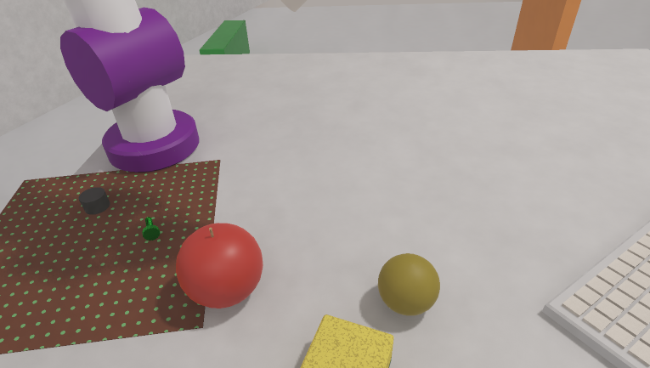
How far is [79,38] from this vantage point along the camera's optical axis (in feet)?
1.628

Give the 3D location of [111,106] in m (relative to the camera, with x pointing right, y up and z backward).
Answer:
(-0.276, 0.100, -0.540)

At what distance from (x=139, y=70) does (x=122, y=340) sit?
1.079 feet

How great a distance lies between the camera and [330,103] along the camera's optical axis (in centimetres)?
75.8

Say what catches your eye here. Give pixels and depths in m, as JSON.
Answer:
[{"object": "bolt", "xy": [150, 230], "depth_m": 0.481}, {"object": "ball", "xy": [409, 284], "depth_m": 0.366}, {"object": "cap", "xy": [94, 200], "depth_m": 0.521}]

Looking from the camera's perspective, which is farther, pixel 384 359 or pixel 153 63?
pixel 153 63

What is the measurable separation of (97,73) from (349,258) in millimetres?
381

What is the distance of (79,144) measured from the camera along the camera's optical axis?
248.4 centimetres

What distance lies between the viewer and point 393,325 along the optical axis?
39.2 cm

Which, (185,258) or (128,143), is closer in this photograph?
(185,258)

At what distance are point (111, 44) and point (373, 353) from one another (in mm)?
459

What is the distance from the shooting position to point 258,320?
0.399 m

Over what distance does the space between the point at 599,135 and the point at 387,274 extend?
18.35 inches

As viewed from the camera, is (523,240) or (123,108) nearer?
(523,240)

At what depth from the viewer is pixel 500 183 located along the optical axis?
557 mm

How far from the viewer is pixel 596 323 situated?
36.8 cm

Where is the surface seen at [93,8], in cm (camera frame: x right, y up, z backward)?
(-27.6, 20.9, -49.8)

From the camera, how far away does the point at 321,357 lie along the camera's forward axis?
329 millimetres
